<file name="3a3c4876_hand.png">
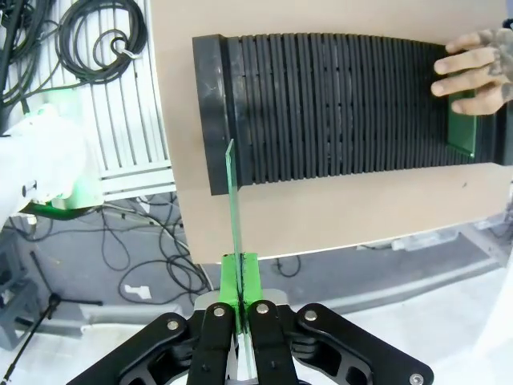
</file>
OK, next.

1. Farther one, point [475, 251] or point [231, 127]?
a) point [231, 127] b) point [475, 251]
b) point [475, 251]
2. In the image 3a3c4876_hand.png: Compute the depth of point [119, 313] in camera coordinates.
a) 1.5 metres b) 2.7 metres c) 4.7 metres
a) 1.5 metres
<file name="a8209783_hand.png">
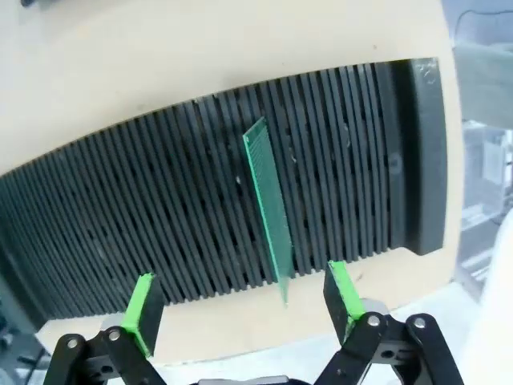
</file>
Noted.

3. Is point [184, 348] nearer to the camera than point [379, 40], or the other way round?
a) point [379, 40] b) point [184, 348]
a) point [379, 40]
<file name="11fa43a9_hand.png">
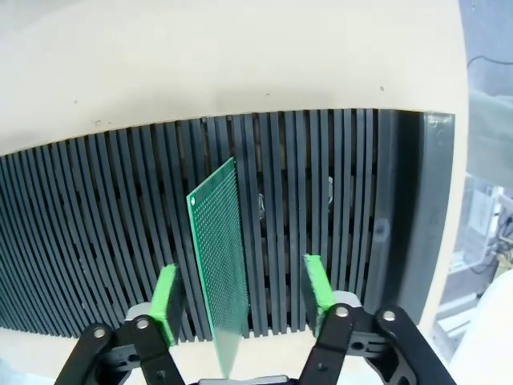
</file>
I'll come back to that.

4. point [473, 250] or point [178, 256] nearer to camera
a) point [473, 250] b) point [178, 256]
b) point [178, 256]
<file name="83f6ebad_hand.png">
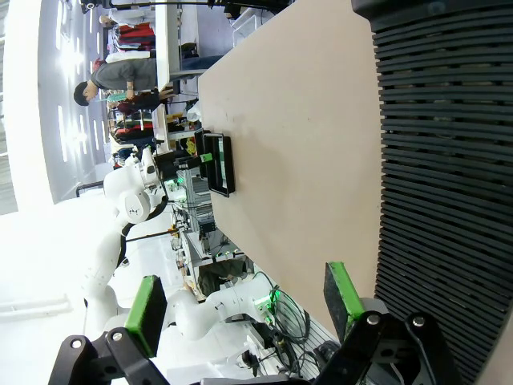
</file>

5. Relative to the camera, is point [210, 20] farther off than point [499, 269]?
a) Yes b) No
a) Yes
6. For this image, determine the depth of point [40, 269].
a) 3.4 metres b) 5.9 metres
a) 3.4 metres
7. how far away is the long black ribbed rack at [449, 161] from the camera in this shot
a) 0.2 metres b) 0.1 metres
a) 0.2 metres
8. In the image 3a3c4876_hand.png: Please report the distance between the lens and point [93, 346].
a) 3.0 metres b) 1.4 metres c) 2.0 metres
b) 1.4 metres
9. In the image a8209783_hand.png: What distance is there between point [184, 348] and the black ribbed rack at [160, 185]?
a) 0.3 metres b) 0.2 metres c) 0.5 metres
b) 0.2 metres
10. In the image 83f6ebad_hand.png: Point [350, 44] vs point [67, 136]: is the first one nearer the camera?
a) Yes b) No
a) Yes
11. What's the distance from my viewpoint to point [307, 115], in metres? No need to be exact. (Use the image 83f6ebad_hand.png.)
0.5 metres
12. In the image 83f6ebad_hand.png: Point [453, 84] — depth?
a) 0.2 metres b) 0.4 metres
a) 0.2 metres
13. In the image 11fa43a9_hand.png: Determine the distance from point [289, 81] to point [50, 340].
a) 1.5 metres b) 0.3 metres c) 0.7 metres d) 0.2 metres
b) 0.3 metres
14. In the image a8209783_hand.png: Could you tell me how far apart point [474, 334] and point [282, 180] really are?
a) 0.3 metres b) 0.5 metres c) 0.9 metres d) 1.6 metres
b) 0.5 metres
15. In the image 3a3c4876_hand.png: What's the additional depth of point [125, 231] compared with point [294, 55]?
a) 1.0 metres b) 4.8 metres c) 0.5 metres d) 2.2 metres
a) 1.0 metres
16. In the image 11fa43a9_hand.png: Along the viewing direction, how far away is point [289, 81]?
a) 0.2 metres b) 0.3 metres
a) 0.2 metres
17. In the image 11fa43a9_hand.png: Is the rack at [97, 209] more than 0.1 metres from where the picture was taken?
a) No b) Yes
b) Yes
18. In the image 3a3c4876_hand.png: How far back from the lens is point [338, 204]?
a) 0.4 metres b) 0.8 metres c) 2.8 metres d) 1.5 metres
a) 0.4 metres
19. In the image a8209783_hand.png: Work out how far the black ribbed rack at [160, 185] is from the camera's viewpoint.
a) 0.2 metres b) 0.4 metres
a) 0.2 metres
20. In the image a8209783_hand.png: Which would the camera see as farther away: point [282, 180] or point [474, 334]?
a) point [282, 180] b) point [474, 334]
b) point [474, 334]
